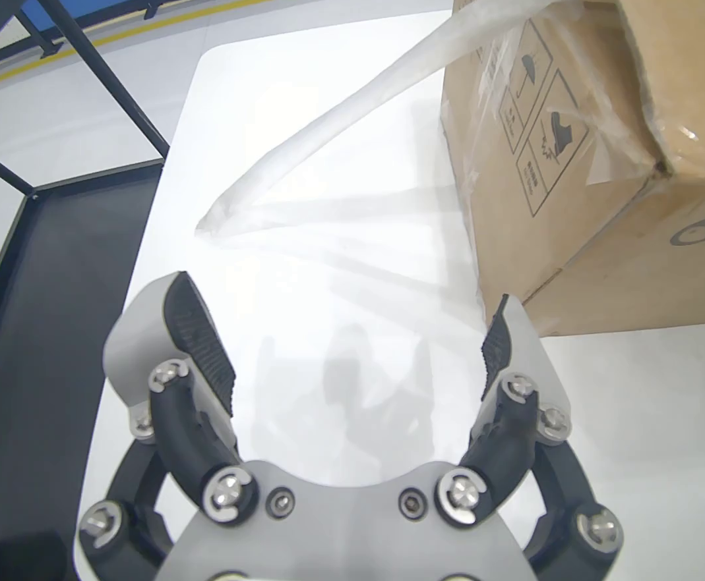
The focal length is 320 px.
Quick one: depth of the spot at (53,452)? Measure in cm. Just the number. 41.4
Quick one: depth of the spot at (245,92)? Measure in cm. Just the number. 37.0
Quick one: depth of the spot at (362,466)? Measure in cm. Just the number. 20.0
